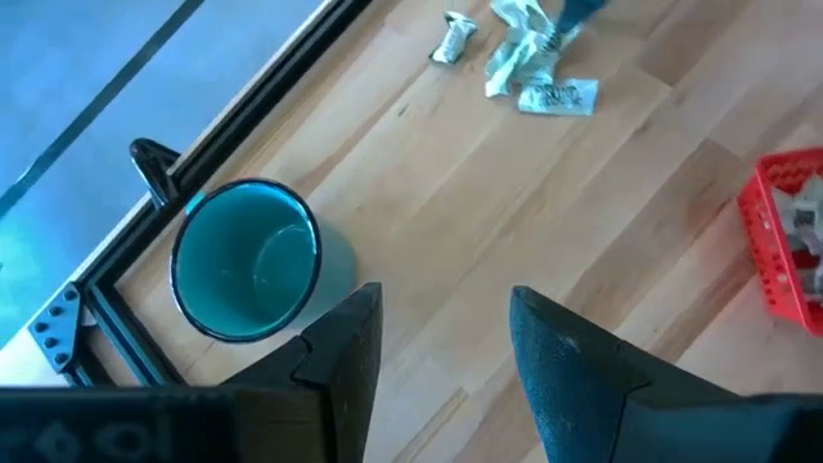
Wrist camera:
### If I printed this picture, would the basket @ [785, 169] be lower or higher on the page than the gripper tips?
higher

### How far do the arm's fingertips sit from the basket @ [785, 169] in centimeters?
29.3

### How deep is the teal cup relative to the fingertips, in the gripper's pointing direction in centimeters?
24.0

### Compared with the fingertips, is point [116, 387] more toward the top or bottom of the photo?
bottom

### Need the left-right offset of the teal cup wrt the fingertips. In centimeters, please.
14.5 to the left

